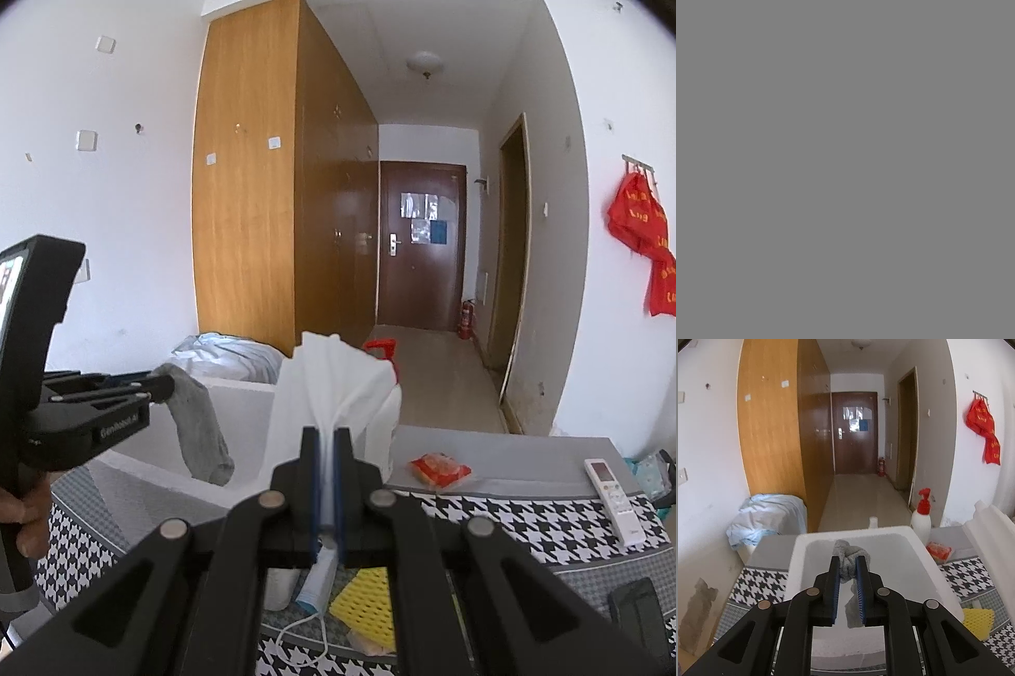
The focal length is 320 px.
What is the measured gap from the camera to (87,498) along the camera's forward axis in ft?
1.00

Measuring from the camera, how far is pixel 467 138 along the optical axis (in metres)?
3.03

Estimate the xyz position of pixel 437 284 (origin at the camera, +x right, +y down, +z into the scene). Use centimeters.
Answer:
(119.6, -64.2, 365.3)

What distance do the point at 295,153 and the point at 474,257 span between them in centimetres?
281.2

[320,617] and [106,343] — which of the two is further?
[106,343]

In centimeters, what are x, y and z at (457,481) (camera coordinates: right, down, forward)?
(16.2, 19.1, 37.8)

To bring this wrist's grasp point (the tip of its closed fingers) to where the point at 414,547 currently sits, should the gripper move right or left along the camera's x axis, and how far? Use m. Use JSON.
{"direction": "right", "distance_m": 0.022}

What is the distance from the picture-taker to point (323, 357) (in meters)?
0.17

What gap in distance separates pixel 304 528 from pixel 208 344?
1.62 m

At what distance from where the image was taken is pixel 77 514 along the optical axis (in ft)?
0.90

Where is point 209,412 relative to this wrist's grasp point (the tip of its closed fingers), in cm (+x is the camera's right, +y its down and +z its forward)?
(-10.3, 1.9, 11.8)

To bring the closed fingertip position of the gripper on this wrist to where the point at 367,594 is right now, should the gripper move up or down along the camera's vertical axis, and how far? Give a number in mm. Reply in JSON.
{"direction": "down", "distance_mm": 167}

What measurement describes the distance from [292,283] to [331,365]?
132.4 cm

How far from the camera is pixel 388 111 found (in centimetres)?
282.2

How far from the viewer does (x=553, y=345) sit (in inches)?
50.69

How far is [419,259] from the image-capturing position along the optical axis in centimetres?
362.9

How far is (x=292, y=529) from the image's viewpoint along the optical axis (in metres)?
0.07

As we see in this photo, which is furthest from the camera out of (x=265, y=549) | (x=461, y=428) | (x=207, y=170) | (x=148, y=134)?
(x=461, y=428)

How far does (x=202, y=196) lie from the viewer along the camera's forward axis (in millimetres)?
1427

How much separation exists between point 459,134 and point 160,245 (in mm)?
3505

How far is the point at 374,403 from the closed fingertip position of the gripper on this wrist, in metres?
0.04

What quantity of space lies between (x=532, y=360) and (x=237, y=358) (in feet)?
5.17

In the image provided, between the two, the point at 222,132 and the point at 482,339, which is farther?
the point at 482,339

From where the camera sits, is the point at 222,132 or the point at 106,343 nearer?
the point at 106,343

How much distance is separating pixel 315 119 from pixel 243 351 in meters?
1.29

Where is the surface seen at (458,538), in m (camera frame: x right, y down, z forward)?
(0.031, 0.050, 0.065)

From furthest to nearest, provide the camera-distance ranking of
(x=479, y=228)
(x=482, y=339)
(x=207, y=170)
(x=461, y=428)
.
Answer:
(x=479, y=228)
(x=482, y=339)
(x=461, y=428)
(x=207, y=170)
